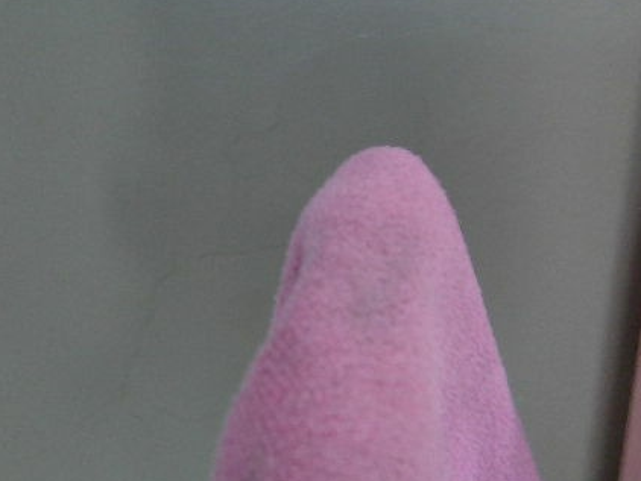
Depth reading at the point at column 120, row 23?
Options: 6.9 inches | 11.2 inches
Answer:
11.2 inches
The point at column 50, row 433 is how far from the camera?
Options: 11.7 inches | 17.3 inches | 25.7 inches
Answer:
11.7 inches
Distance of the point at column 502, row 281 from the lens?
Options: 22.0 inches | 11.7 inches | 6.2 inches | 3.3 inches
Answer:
11.7 inches
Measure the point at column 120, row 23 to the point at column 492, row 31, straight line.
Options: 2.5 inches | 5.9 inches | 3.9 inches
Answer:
5.9 inches
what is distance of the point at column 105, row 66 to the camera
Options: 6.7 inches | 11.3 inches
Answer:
11.3 inches
